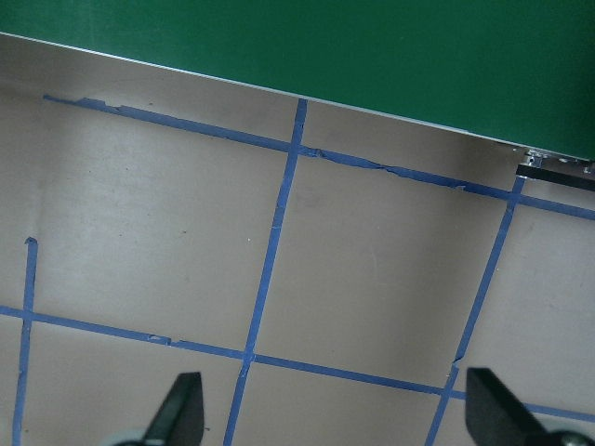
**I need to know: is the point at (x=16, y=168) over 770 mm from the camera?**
no

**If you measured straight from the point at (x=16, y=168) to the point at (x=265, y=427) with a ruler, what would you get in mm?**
398 mm

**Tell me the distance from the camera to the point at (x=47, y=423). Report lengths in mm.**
511 mm

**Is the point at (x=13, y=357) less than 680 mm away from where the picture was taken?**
yes

